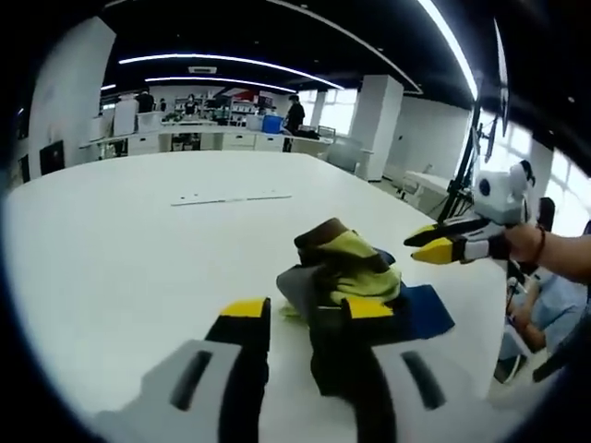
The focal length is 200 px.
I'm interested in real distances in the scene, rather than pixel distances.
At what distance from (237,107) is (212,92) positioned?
1245 millimetres

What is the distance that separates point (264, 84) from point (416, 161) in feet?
17.39

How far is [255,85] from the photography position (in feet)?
17.69

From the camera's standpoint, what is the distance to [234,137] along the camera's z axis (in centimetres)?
201.4

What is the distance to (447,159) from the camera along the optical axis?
343.1cm

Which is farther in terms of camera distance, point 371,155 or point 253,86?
point 253,86

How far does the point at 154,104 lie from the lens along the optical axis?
12.244 feet

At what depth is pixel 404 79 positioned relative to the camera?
3.19 m

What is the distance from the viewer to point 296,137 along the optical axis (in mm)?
2527

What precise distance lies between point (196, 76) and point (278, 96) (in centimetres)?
301.9

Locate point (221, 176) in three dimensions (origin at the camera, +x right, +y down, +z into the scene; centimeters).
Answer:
(-24.5, -12.1, 52.9)

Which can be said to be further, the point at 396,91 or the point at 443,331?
the point at 396,91

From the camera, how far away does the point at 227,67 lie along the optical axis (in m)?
4.22

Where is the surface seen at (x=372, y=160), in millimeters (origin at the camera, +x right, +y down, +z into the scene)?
(1524, -1283, 4029)

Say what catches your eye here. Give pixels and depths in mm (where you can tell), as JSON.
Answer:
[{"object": "white table", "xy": [120, 240]}, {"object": "garment", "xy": [343, 277], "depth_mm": 166}]

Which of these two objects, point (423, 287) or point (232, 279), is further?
point (423, 287)

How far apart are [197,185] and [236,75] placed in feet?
21.24

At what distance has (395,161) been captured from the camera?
4558 mm
